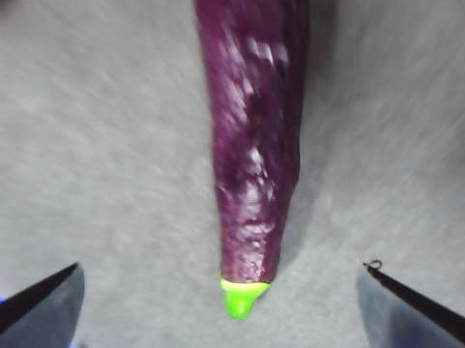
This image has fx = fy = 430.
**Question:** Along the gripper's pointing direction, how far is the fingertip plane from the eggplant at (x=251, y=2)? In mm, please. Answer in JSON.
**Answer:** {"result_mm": 44}

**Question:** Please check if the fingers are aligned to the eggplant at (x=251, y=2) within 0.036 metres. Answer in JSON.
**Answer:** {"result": false}

